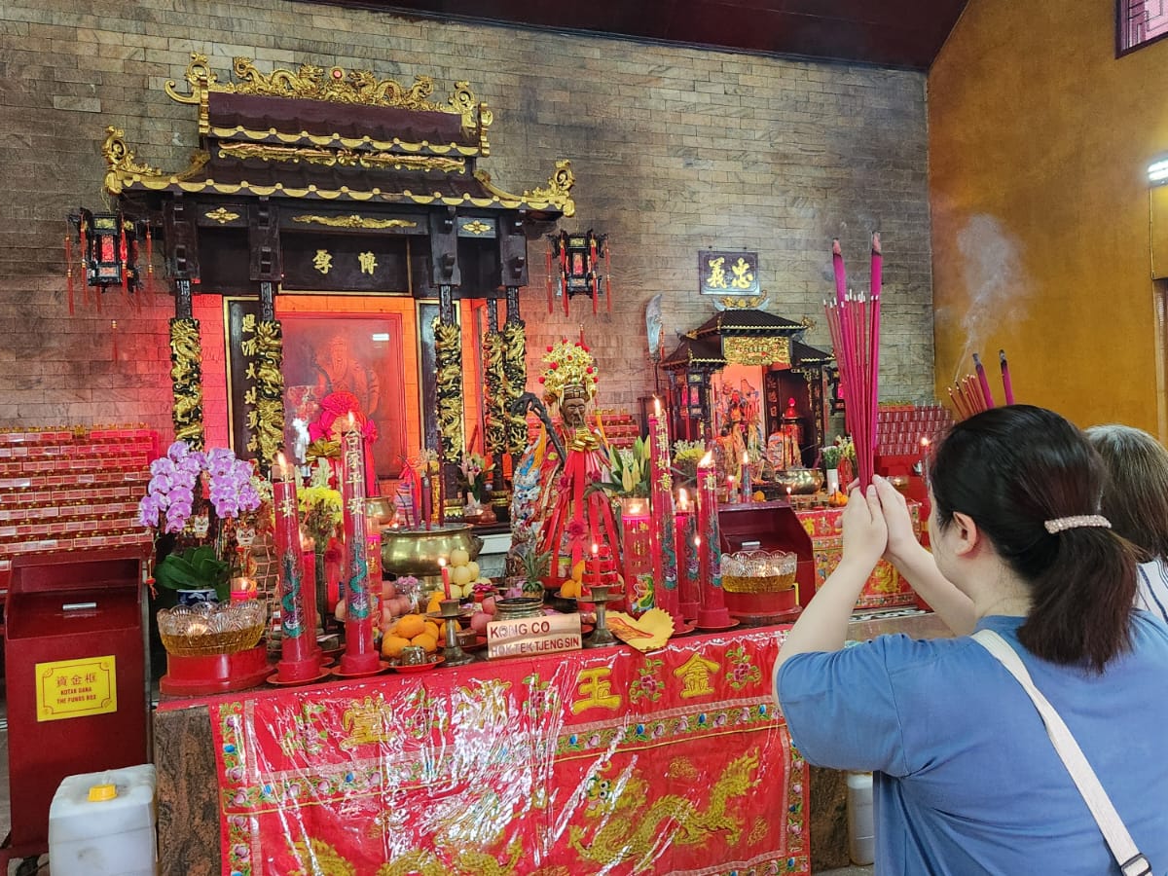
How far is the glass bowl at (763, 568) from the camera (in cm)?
280.3
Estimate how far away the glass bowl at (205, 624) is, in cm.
215.8
